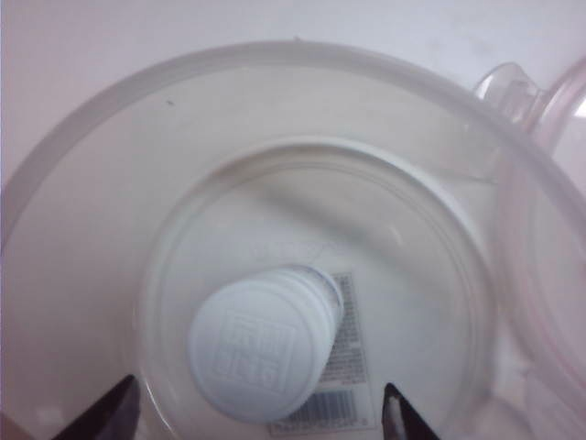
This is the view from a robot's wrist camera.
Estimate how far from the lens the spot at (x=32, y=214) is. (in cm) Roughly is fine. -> Around 18 cm.
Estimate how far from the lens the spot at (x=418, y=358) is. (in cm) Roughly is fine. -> Around 15 cm.
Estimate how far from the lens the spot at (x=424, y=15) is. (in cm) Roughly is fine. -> Around 16 cm.
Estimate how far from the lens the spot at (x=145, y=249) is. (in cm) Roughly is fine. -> Around 17 cm.
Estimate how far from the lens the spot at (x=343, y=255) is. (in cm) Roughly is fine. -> Around 16 cm.
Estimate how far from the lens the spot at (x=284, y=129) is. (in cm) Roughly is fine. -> Around 17 cm.
